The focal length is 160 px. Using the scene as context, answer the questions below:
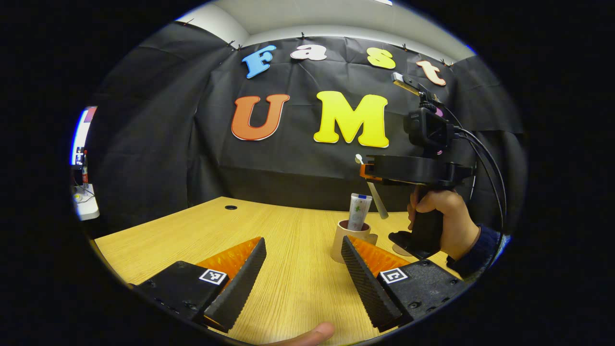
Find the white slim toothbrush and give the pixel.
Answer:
(372, 190)

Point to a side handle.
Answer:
(373, 238)

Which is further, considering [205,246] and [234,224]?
[234,224]

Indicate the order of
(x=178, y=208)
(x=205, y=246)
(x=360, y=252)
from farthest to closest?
(x=178, y=208) > (x=205, y=246) > (x=360, y=252)

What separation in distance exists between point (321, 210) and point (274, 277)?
0.479 metres

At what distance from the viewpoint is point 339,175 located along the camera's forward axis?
654mm

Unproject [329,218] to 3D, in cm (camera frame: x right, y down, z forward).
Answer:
(9.2, 18.2, 56.7)

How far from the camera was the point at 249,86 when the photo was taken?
0.678 metres

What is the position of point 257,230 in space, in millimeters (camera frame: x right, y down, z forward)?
(-137, 171, 393)

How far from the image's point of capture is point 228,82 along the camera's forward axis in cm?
65.1

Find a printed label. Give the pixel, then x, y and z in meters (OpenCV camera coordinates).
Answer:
(359, 211), at (0.113, 0.084, 0.303)

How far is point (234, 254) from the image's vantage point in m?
0.100

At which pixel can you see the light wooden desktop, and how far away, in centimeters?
(192, 230), 29.5 centimeters

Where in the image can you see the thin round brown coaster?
(399, 250)

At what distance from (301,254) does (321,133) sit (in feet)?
1.812

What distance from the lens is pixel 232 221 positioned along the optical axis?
0.420m

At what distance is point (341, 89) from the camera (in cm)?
63.9

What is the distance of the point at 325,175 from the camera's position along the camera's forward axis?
657 millimetres

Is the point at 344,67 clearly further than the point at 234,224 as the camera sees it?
Yes

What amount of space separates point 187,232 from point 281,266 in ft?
0.846

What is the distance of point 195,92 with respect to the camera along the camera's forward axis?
0.569 metres

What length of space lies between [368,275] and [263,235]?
350mm
